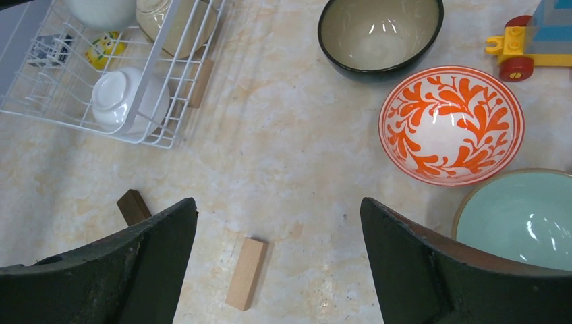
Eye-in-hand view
Which direction, right or left, would a camera pan that heads toward the dark bowl near 381,34? -> right
Would the NumPy slice img[:, :img.shape[1] // 2] include the toy vehicle near 533,40? -> no
If the gripper moves left in the camera's view, relative to the toy vehicle near 533,40 is it heading away from it or toward it? -> away from it
